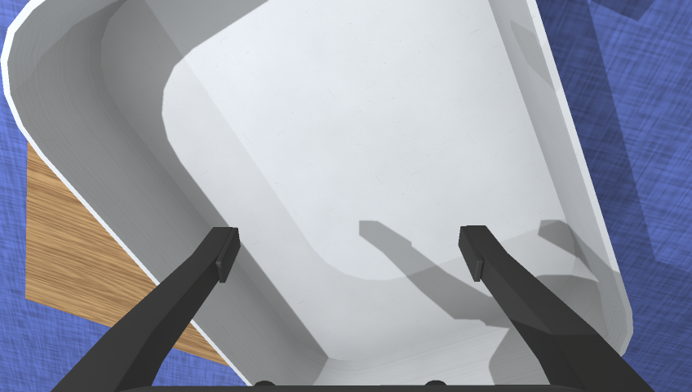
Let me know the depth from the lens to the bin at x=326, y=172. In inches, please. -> 9.8 inches
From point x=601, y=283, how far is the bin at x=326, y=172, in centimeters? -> 16.7 centimeters
